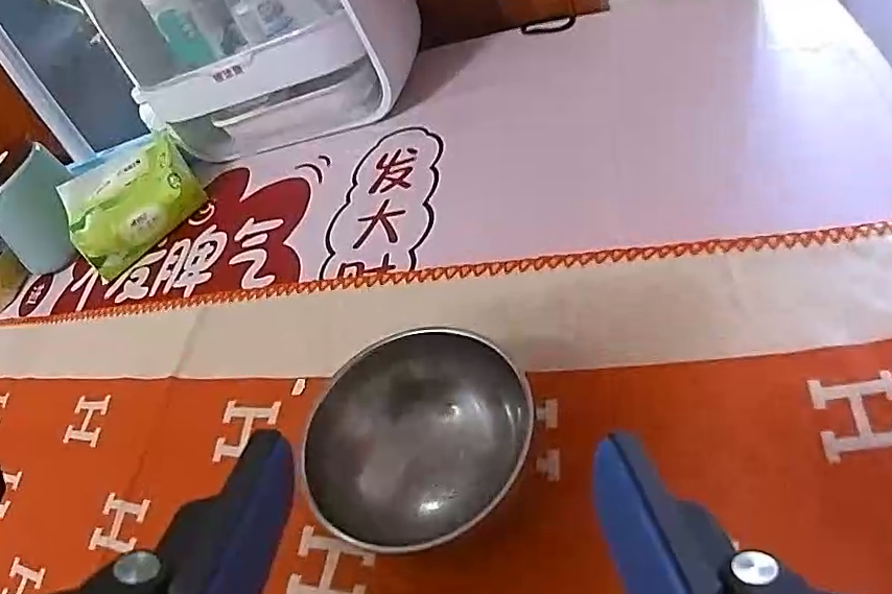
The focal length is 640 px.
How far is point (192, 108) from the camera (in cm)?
55.1
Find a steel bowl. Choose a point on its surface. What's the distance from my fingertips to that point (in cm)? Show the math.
Where the fingertips would meet: at (448, 451), depth ≈ 12.9 cm
Steel bowl: at (415, 444), depth ≈ 30.1 cm
Forward = object depth - fingertip depth = 30.1 - 12.9 = 17.2 cm
Right of the fingertips ≈ -1.5 cm
Down from the fingertips ≈ 4.5 cm
Distance = sqrt(forward^2 + right^2 + down^2) = sqrt(17.2^2 + (-1.5)^2 + 4.5^2) = 17.8 cm
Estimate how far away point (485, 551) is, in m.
0.281
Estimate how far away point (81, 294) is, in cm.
57.4
